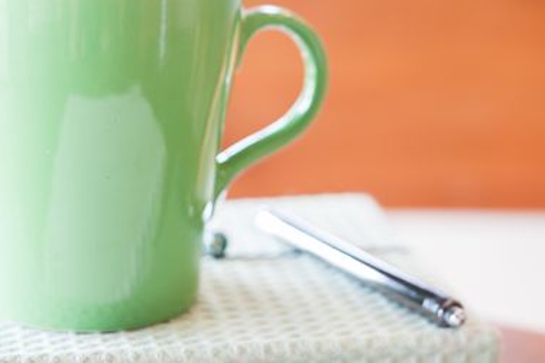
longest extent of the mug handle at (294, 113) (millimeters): 66
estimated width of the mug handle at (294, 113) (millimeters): 28
